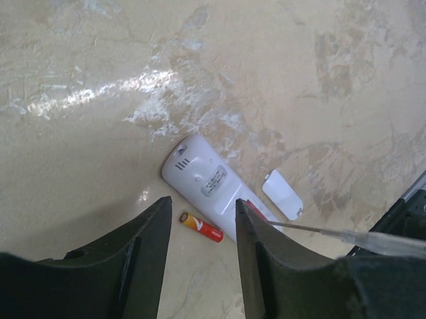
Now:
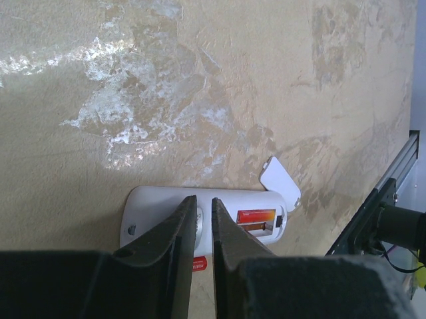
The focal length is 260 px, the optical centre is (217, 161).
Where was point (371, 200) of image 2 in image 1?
[396, 209]
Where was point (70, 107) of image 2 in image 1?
[129, 109]
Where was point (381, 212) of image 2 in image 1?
[407, 221]
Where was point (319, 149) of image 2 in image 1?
[330, 153]
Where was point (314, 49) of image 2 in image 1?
[318, 67]
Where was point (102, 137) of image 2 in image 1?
[148, 130]
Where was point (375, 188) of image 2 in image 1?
[402, 198]
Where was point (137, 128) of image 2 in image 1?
[171, 125]
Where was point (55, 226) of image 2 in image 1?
[116, 187]
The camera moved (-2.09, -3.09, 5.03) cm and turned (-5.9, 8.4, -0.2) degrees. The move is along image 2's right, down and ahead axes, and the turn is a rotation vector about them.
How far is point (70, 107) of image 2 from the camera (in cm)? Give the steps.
Match in image 1: (129, 109)
Lens distortion: small
With the camera's turn undone = (129, 109) rotated by (5.9, -8.4, 0.2) degrees = (81, 76)
Disparity in y = 76 - 107 = -31 px
Pixels from centre = 76 - 161 = -85 px
Depth = (focal length * move down - pixels from centre * move ahead) / disparity = (260 * (-3.09) - (-85) * 5.03) / (-31) = (-803.4 - (-427.55)) / (-31) = -375.85 / (-31) = 12.1 cm
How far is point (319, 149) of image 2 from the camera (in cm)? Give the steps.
Match in image 1: (330, 153)
Lens distortion: small
With the camera's turn undone = (330, 153) rotated by (5.9, -8.4, 0.2) degrees = (288, 127)
Disparity in x = 288 - 319 = -31 px
Pixels from centre = 288 - 217 = 71 px
Depth = (focal length * move right - pixels from centre * move ahead) / disparity = (260 * (-2.09) - 71 * 5.03) / (-31) = (-543.4 - 357.13) / (-31) = -900.53 / (-31) = 29.0 cm
